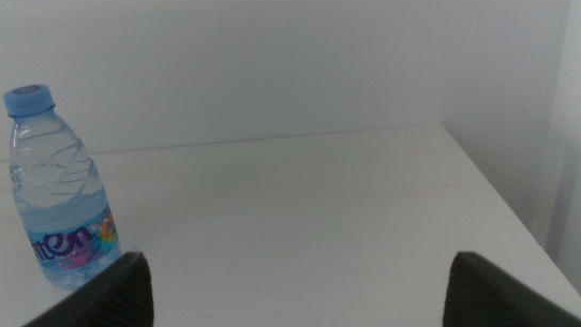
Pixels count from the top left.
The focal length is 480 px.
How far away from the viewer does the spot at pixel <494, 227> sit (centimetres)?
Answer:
44 cm.
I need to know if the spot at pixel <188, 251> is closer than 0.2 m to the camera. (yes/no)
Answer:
No.
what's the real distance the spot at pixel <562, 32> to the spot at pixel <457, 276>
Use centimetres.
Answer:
61 cm.
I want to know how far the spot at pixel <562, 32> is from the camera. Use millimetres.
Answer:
614 mm.
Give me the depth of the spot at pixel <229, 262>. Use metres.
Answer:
0.41 m.
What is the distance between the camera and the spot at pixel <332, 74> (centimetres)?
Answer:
62 cm.
